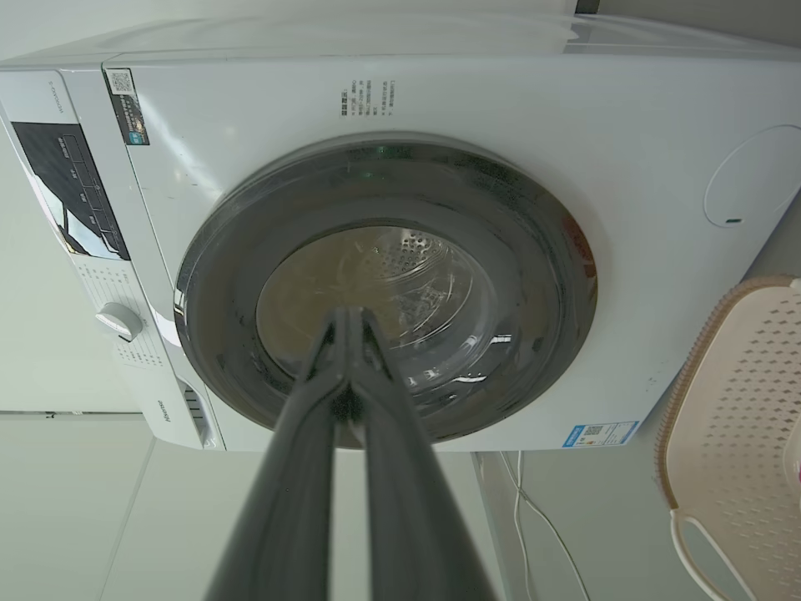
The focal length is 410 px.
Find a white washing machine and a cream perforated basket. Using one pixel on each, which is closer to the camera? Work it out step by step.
White washing machine: at (511, 176), depth ≈ 36.4 cm
Cream perforated basket: at (741, 422), depth ≈ 45.1 cm
Comparison: 36.4 < 45.1
Closer to the camera: white washing machine
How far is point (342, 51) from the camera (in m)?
0.358
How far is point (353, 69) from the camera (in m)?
0.347
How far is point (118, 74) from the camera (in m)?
0.353
